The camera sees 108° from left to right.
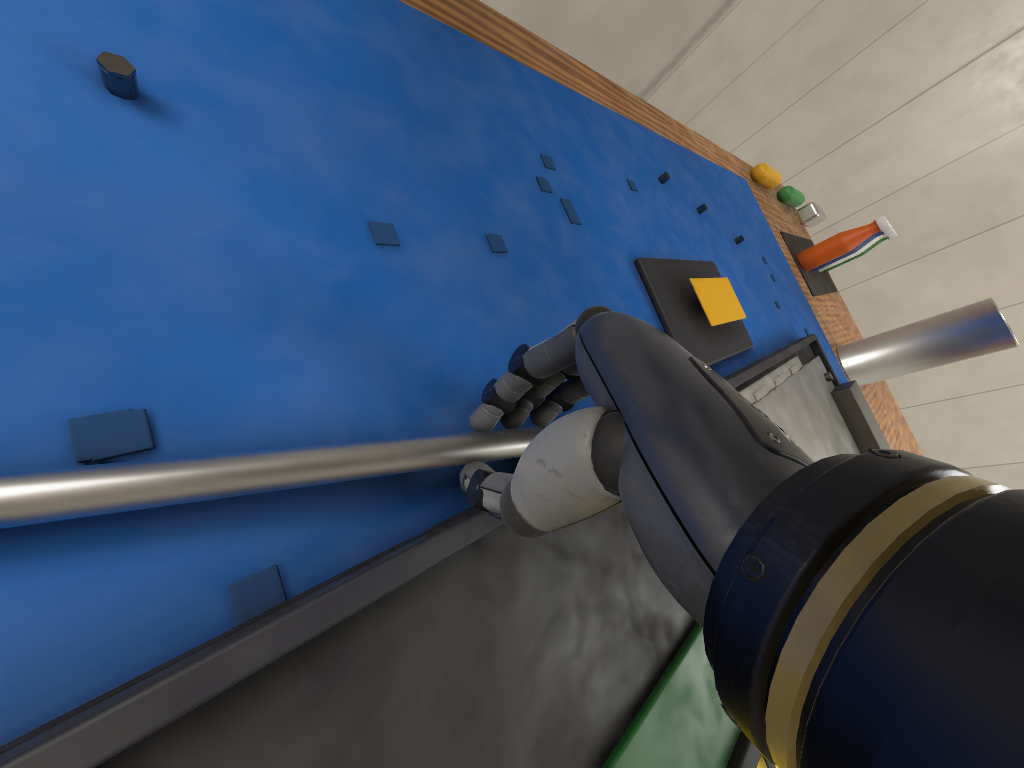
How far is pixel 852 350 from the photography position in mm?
917

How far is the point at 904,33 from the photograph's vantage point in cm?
148.5

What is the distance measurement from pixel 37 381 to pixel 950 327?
4.205ft

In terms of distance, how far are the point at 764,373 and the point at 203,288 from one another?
60.0cm

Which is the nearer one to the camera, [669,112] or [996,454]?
[996,454]

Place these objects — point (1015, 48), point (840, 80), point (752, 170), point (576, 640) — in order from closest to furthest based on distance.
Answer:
1. point (576, 640)
2. point (752, 170)
3. point (1015, 48)
4. point (840, 80)

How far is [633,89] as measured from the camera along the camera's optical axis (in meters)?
2.180

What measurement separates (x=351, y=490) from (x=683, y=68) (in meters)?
2.806

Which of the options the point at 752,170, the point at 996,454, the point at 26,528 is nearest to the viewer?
the point at 26,528

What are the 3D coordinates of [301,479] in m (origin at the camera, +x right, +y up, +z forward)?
(-0.080, -0.036, 0.142)

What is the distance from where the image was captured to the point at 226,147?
7.52 inches

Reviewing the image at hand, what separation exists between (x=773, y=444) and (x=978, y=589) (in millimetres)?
39

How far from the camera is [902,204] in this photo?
62.06 inches

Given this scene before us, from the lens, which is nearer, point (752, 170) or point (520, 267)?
point (520, 267)

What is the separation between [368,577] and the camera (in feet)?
0.468

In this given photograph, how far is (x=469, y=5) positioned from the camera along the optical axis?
16.33 inches

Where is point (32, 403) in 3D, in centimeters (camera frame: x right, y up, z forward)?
(-16.1, -0.7, 12.5)

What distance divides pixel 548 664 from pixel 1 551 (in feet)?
0.688

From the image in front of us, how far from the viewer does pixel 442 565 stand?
17.4 centimetres

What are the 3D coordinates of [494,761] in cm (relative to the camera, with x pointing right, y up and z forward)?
(-0.8, -16.2, 16.0)

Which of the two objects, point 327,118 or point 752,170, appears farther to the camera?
point 752,170

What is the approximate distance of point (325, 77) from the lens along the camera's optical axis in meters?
0.244

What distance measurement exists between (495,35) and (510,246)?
0.317 m
